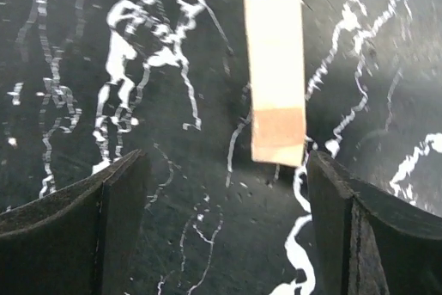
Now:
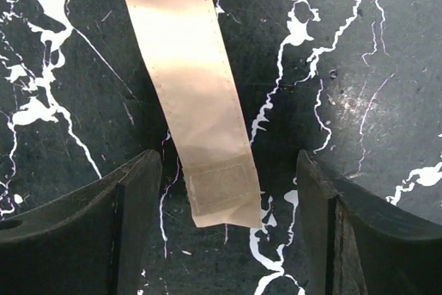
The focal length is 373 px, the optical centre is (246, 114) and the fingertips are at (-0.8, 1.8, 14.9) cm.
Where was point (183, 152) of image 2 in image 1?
[256, 97]
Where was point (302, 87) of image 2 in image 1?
[349, 60]
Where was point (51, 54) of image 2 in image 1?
[185, 19]
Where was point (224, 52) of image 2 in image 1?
[301, 26]
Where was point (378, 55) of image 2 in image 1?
[405, 41]
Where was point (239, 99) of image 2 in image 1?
[303, 62]
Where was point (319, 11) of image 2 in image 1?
[366, 8]
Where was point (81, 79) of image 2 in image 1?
[200, 38]
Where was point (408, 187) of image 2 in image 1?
[425, 151]
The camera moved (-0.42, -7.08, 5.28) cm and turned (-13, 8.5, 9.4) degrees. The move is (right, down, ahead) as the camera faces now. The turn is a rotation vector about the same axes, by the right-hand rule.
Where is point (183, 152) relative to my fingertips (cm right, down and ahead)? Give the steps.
Same point in image 1: (256, 97)
Lens distortion: small
With the camera's turn undone = (256, 97) rotated by (13, -8.5, -9.4) degrees = (190, 13)
Shift in y = 13 - 152 = -139 px
Pixels from centre = 13 - 114 = -101 px
Depth = (focal length · move down - pixels from centre · move ahead) / shift = (373 · (-7.08) - (-101) · 5.28) / (-139) = (-2640.84 - (-533.28)) / (-139) = -2107.56 / (-139) = 15.2 cm
Right of the camera = (x - centre x) · depth / focal length = (183 - 246) · 15.2 / 373 = -2.6 cm
Down from the camera = (y - centre y) · depth / focal length = (152 - 114) · 15.2 / 373 = 1.5 cm
Offset = (right, down, depth) - fingertips = (-2.6, 1.5, 15.2) - (-0.8, 1.8, 14.9) = (-1.8, -0.3, 0.3) cm
Between the fingers? yes
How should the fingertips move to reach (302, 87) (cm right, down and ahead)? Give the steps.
Same point in image 1: (349, 60)
Lens distortion: small
With the camera's turn undone = (349, 60) rotated by (13, -8.5, -9.4) degrees = (279, -40)
Shift in y = -40 - 87 = -127 px
Pixels from centre = -40 - 114 = -154 px
Depth = (focal length · move down - pixels from centre · move ahead) / shift = (373 · (-7.08) - (-154) · 5.28) / (-127) = (-2640.84 - (-813.12)) / (-127) = -1827.72 / (-127) = 14.4 cm
Right of the camera = (x - centre x) · depth / focal length = (302 - 246) · 14.4 / 373 = 2.2 cm
Down from the camera = (y - centre y) · depth / focal length = (87 - 114) · 14.4 / 373 = -1.0 cm
Offset = (right, down, depth) - fingertips = (2.2, -1.0, 14.4) - (-0.8, 1.8, 14.9) = (3.0, -2.8, -0.5) cm
Between the fingers? no
